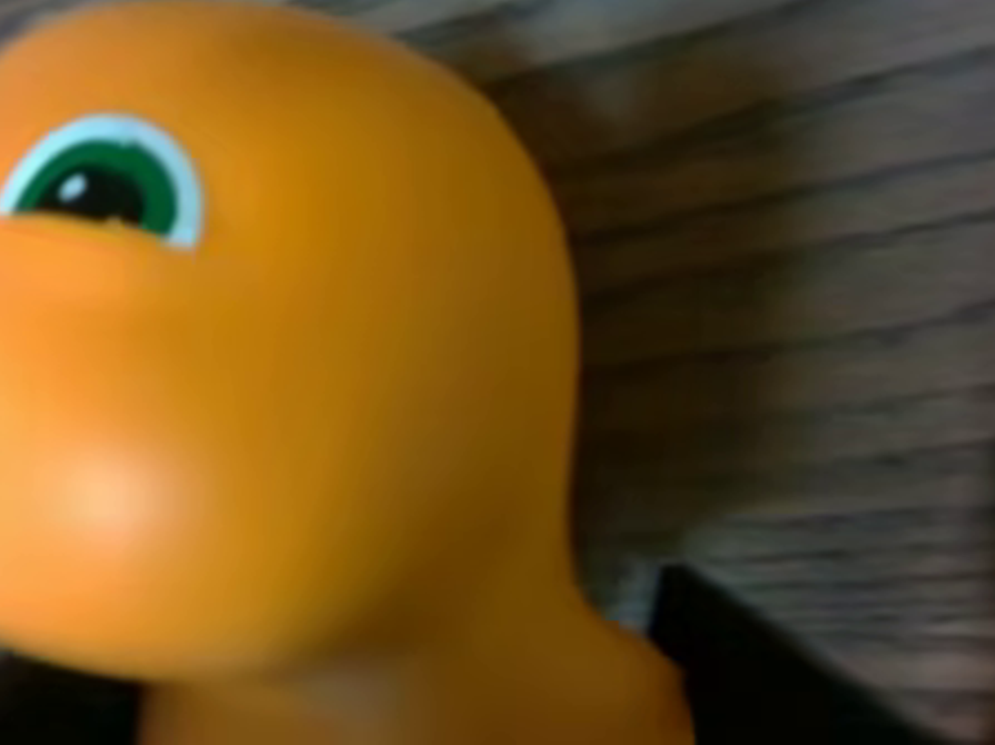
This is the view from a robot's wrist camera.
how far is the orange toy @ x=185, y=370 off the gripper centerline, left or right?
That's 0.015 m left.
Using the camera on my hand, how far up or down is the orange toy @ x=185, y=370 from where I point?
A correction of 0.047 m up.
